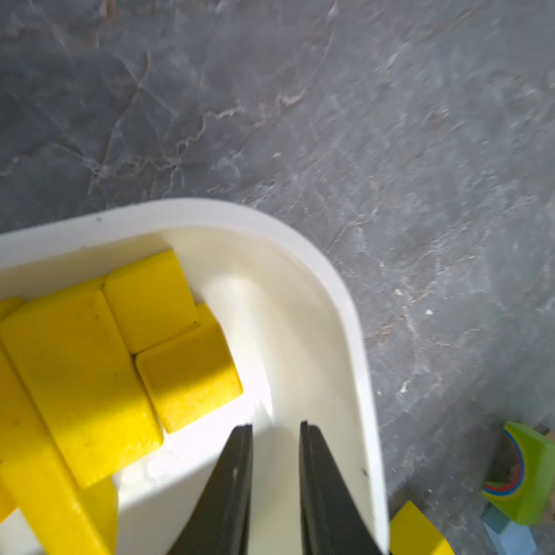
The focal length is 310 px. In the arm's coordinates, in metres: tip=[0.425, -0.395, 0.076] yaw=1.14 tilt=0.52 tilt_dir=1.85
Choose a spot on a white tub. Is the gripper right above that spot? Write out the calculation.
White tub: at (334, 297)
Going straight down, the gripper lands at: (225, 367)
Error right in the picture ≈ 0.015 m
Error up in the picture ≈ 0.044 m
Picture right, in the arm's axes = (cos(yaw), sin(yaw)) = (cos(1.14), sin(1.14)) = (0.418, 0.909)
Picture up, in the arm's axes = (-sin(yaw), cos(yaw)) = (-0.909, 0.418)
Move = error right × picture right + error up × picture up = 0.015 × (0.418, 0.909) + 0.044 × (-0.909, 0.418) = (-0.034, 0.032) m
Target = tip + move = (0.425, -0.395) + (-0.034, 0.032) = (0.391, -0.363) m
Length of the move = √((-0.034)² + 0.032²) = 0.047 m
Lined up (within 0.02 m)? 0.047 ≥ 0.02, so no
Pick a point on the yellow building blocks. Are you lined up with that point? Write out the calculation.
Yellow building blocks: at (75, 379)
Going straight down, the gripper lands at: (225, 367)
Error right in the picture ≈ -0.055 m
Error up in the picture ≈ 0.019 m (measured in the arm's xy plane; from this camera angle, the point appears below the landing spot)
Picture right, in the arm's axes = (cos(yaw), sin(yaw)) = (cos(1.14), sin(1.14)) = (0.418, 0.909)
Picture up, in the arm's axes = (-sin(yaw), cos(yaw)) = (-0.909, 0.418)
Move = error right × picture right + error up × picture up = -0.055 × (0.418, 0.909) + 0.019 × (-0.909, 0.418) = (-0.040, -0.042) m
Target = tip + move = (0.425, -0.395) + (-0.040, -0.042) = (0.385, -0.437) m
Length of the move = √((-0.040)² + (-0.042)²) = 0.058 m
Lined up (within 0.02 m)? 0.058 ≥ 0.02, so no
